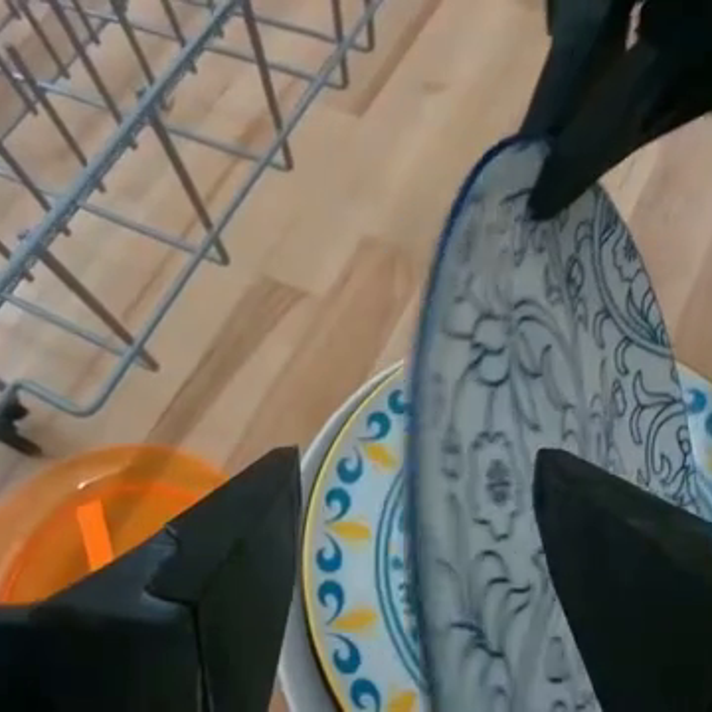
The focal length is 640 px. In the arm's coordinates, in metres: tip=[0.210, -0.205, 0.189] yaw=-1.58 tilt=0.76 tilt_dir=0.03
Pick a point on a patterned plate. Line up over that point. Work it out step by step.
Patterned plate: pixel (517, 396)
Where the gripper would land: (416, 505)
Gap right in the picture ≈ 0.029 m
Gap up in the picture ≈ 0.033 m
Picture right, in the arm's axes = (cos(yaw), sin(yaw)) = (cos(-1.58), sin(-1.58)) = (-0.009, -1.000)
Picture up, in the arm's axes = (-sin(yaw), cos(yaw)) = (1.000, -0.009)
Move = gap right * picture right + gap up * picture up = 0.029 * (-0.009, -1.000) + 0.033 * (1.000, -0.009) = (0.033, -0.029) m
Target = tip + move = (0.210, -0.205) + (0.033, -0.029) = (0.243, -0.234) m
Distance to move = sqrt(0.033^2 + (-0.029)^2) = 0.044 m
Lined up to begin with (within 0.02 m)? 0.044 >= 0.02, so no
